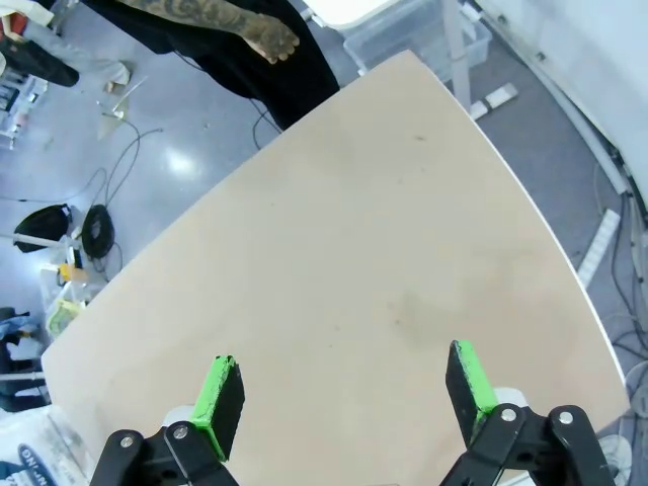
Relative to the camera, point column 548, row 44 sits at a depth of 45.4 inches.
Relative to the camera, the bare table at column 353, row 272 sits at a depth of 19.0 inches.
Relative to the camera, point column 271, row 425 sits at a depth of 19.4 inches.
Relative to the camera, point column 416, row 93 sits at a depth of 18.9 inches.
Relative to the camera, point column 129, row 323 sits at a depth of 24.3 inches.
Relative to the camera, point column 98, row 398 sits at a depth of 24.8 inches.
